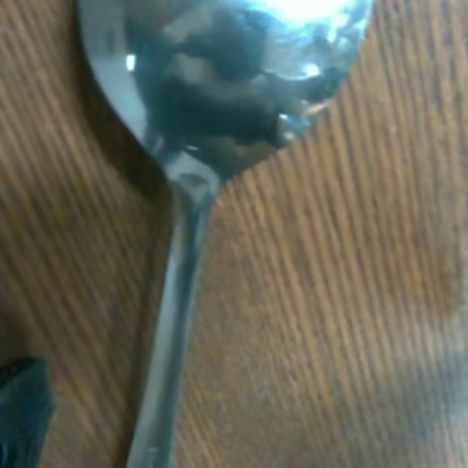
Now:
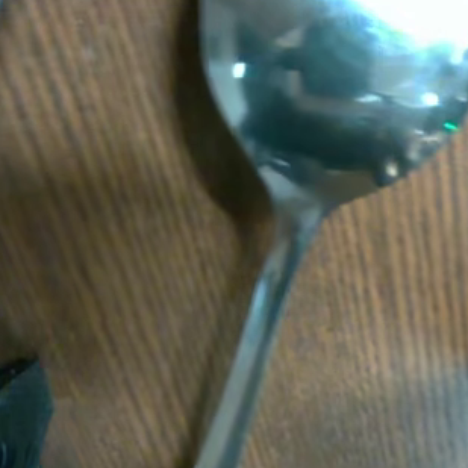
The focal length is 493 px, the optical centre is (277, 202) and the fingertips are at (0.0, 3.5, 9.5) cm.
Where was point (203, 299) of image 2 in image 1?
[127, 281]
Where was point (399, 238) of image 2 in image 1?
[306, 211]
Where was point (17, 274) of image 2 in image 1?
out of view
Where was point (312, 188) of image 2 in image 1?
[207, 166]
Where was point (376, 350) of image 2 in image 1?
[298, 320]
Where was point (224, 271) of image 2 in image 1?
[144, 253]
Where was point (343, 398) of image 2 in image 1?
[273, 368]
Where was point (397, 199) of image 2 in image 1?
[299, 173]
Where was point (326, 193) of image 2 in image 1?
[221, 170]
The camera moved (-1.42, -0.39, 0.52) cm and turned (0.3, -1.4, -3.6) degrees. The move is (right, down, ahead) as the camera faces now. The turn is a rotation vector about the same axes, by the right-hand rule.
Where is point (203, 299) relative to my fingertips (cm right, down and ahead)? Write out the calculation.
Same point in image 1: (127, 281)
Lens distortion: small
Corrected for the turn = (127, 281) rotated by (-0.3, 1.4, 3.6) degrees = (135, 274)
Parallax in x = 135 − 203 = -68 px
Pixels from centre = 135 − 277 = -142 px
Depth = (focal length × move right − pixels from centre × move ahead) / parallax = (493 × (-1.42) − (-142) × 0.52) / (-68) = (-700.06 − (-73.84)) / (-68) = -626.22 / (-68) = 9.2 cm
Right of the camera = (x − centre x) × depth / focal length = (203 − 277) × 9.2 / 493 = -1.4 cm
Down from the camera = (y − centre y) × depth / focal length = (299 − 202) × 9.2 / 493 = 1.8 cm
Offset = (right, down, depth) − fingertips = (-1.4, 1.8, 9.2) − (0.0, 3.5, 9.5) = (-1.4, -1.7, -0.3) cm
Would the fingertips close on that exact spot? maybe
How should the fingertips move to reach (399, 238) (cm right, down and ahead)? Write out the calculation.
Same point in image 1: (306, 211)
Lens distortion: small
Corrected for the turn = (306, 211) rotated by (-0.3, 1.4, 3.6) degrees = (317, 216)
Parallax in x = 317 − 399 = -82 px
Pixels from centre = 317 − 277 = 40 px
Depth = (focal length × move right − pixels from centre × move ahead) / parallax = (493 × (-1.42) − 40 × 0.52) / (-82) = (-700.06 − 20.8) / (-82) = -720.86 / (-82) = 8.8 cm
Right of the camera = (x − centre x) × depth / focal length = (399 − 277) × 8.8 / 493 = 2.2 cm
Down from the camera = (y − centre y) × depth / focal length = (238 − 202) × 8.8 / 493 = 0.6 cm
Offset = (right, down, depth) − fingertips = (2.2, 0.6, 8.8) − (0.0, 3.5, 9.5) = (2.2, -2.9, -0.7) cm
Would the fingertips close on that exact spot? no
